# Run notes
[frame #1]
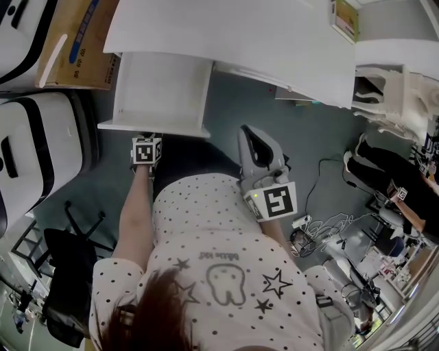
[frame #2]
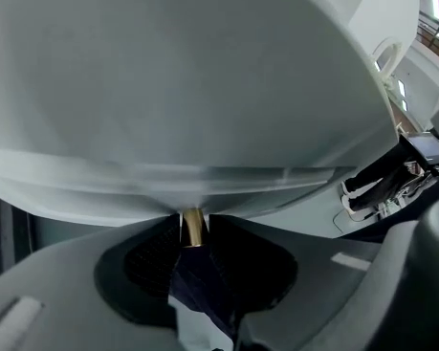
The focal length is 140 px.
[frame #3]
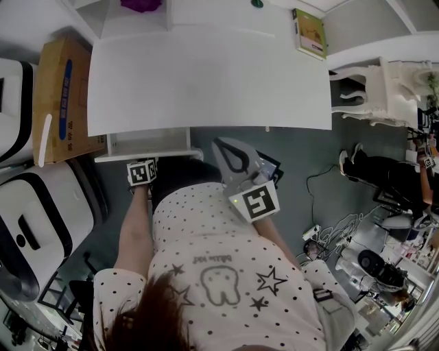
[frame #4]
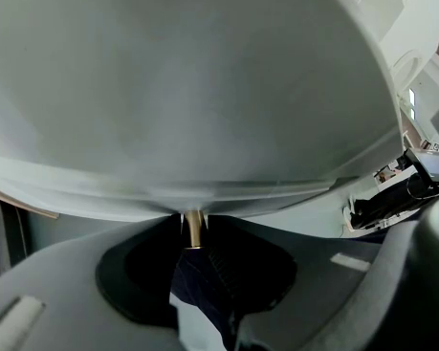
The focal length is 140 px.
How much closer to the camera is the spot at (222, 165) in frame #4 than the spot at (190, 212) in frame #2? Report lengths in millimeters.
31 millimeters
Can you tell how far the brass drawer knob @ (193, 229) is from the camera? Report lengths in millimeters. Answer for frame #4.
100 millimeters
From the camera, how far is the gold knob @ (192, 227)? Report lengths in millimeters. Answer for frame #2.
101 millimeters
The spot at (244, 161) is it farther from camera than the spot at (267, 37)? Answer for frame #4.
Yes
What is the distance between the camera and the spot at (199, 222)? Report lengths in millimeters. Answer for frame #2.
102 millimeters
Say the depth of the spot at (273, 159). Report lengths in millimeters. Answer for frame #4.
80 millimeters
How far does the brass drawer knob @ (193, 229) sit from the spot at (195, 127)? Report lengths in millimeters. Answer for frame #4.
76 millimeters
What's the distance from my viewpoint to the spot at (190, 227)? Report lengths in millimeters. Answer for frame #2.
101 millimeters
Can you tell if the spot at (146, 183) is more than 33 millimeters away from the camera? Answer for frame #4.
Yes
